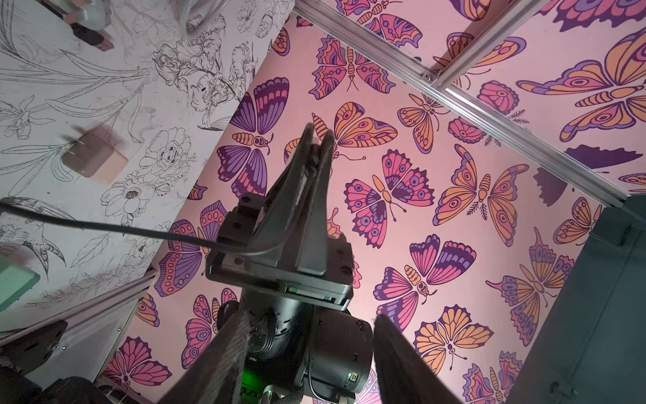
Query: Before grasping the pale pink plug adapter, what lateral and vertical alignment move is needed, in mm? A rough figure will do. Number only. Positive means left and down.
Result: +241, -13
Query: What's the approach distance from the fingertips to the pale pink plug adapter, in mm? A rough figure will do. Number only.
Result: 177
